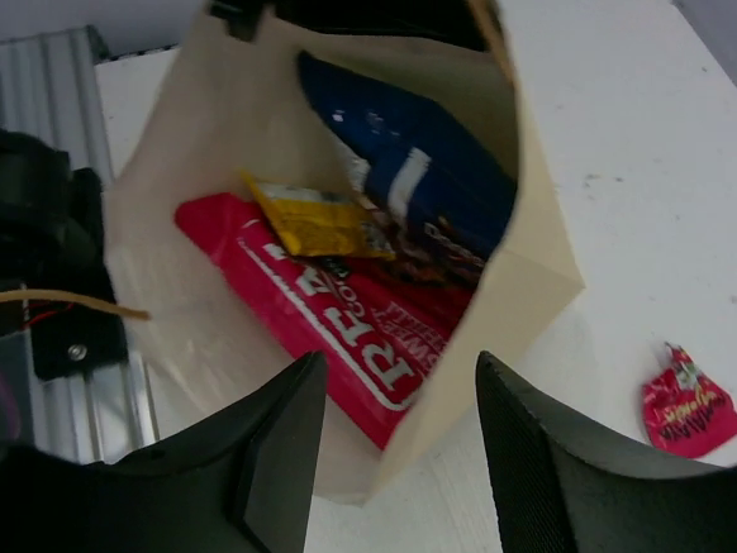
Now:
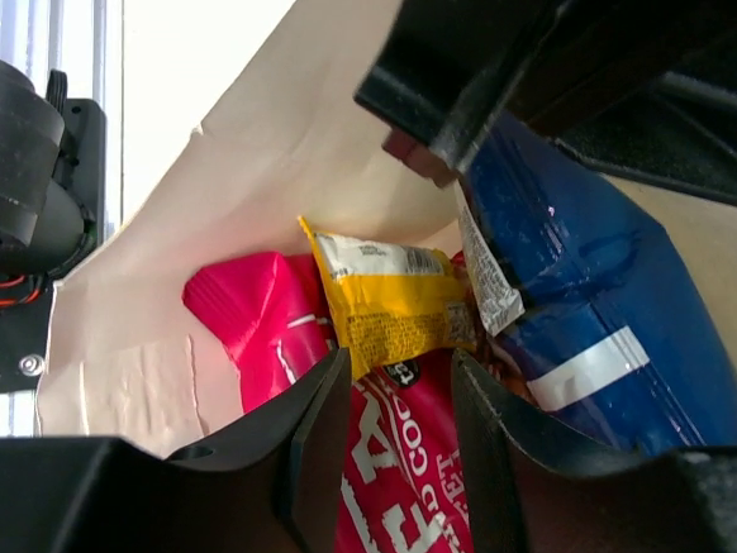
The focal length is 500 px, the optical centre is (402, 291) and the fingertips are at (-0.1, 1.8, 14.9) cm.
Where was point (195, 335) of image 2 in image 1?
[188, 246]
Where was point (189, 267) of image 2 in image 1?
[174, 203]
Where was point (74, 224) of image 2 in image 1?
[90, 249]
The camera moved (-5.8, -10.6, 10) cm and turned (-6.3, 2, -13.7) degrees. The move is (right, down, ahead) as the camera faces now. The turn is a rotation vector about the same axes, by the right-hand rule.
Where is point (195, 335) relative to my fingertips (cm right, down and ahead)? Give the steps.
Same point in image 1: (188, 246)
Lens distortion: small
Corrected for the turn = (188, 246) rotated by (6.3, -2, 13.7) degrees = (186, 135)
Parallax in y = 135 - 335 = -200 px
Pixels from centre = 135 - 291 = -156 px
Depth = (focal length * move down - pixels from centre * move ahead) / parallax = (500 * (-10.6) - (-156) * 10) / (-200) = (-5300 - (-1560)) / (-200) = -3740 / (-200) = 18.7 cm
Right of the camera = (x - centre x) * depth / focal length = (195 - 402) * 18.7 / 500 = -7.7 cm
Down from the camera = (y - centre y) * depth / focal length = (335 - 291) * 18.7 / 500 = 1.6 cm
From the fingertips = (right, down, depth) - fingertips = (-7.7, 1.6, 18.7) - (-0.1, 1.8, 14.9) = (-7.6, -0.2, 3.8) cm
Is that point where the fingertips would close? no
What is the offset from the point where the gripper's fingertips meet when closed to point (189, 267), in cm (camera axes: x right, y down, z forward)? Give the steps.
Same point in image 1: (174, 203)
Lens distortion: small
Corrected for the turn = (174, 203) rotated by (6.3, -2, 13.7) degrees = (181, 87)
Parallax in y = 87 - 267 = -180 px
Pixels from centre = 87 - 291 = -204 px
Depth = (focal length * move down - pixels from centre * move ahead) / parallax = (500 * (-10.6) - (-204) * 10) / (-180) = (-5300 - (-2040)) / (-180) = -3260 / (-180) = 18.1 cm
Right of the camera = (x - centre x) * depth / focal length = (189 - 402) * 18.1 / 500 = -7.7 cm
Down from the camera = (y - centre y) * depth / focal length = (267 - 291) * 18.1 / 500 = -0.9 cm
From the fingertips = (right, down, depth) - fingertips = (-7.7, -0.9, 18.1) - (-0.1, 1.8, 14.9) = (-7.6, -2.7, 3.2) cm
Is that point where the fingertips would close? no
